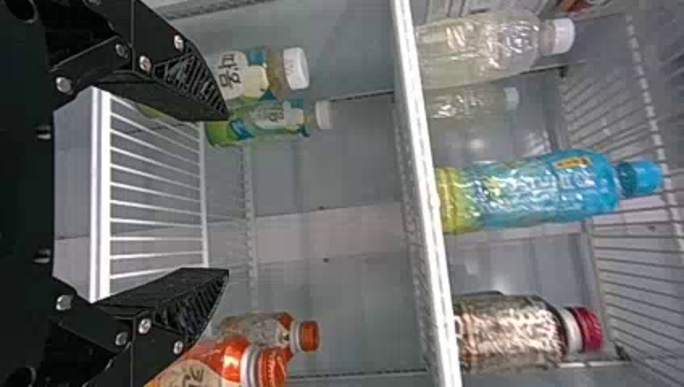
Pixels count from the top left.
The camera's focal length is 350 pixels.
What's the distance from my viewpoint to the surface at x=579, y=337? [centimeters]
29.4 cm
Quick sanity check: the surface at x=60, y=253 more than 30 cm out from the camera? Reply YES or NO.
YES
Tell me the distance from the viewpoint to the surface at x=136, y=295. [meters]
0.132 m
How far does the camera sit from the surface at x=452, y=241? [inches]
23.3 in
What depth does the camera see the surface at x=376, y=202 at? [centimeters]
60.7 cm
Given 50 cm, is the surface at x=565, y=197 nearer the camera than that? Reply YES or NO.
YES
